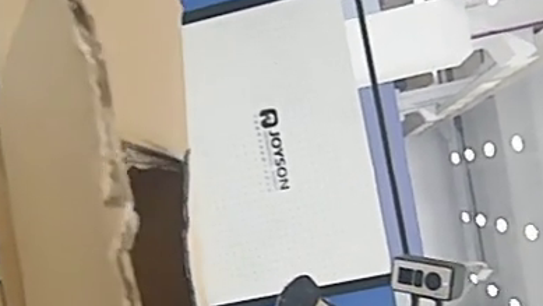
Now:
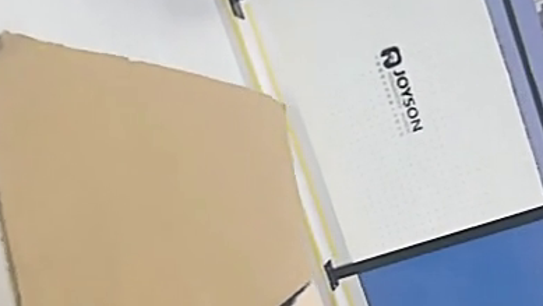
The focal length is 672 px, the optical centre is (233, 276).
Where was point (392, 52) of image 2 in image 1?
[270, 113]
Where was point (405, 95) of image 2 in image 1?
[277, 155]
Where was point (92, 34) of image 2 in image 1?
out of view
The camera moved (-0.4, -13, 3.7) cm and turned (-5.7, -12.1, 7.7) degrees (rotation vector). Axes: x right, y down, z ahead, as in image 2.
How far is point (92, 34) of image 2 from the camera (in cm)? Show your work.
Match in image 1: out of view, so can't triangulate
Estimated depth ≈ 184.4 cm
